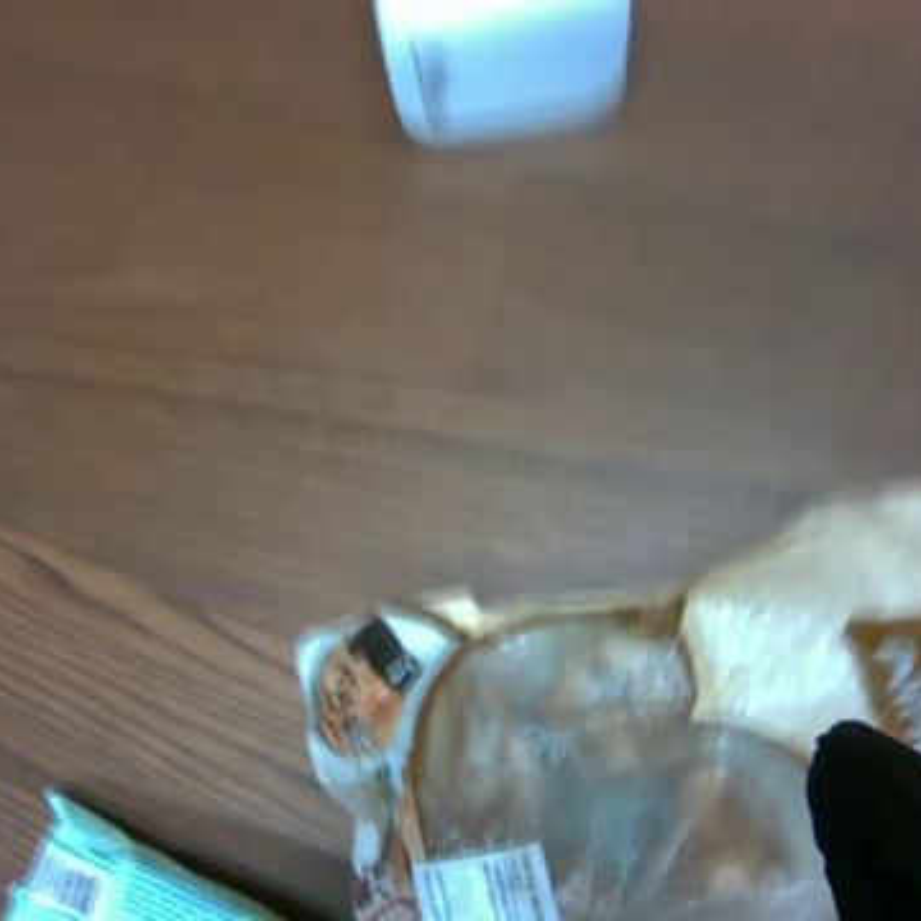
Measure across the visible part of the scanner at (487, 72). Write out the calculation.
Actual size ≈ 9.0 cm
Edge pixels: (387, 72), (625, 72)
Size in pixels = 625 − 387 = 238 px
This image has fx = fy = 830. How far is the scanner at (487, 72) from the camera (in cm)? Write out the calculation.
Distance = focal length × actual size ÷ size in pixels = 830 × 9.0 ÷ 238 = 31.4 cm
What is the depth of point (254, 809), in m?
0.285
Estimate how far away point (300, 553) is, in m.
0.307
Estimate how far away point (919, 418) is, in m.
0.287
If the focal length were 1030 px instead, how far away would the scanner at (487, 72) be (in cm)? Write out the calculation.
Distance = focal length × actual size ÷ size in pixels = 1030 × 9.0 ÷ 238 = 38.9 cm
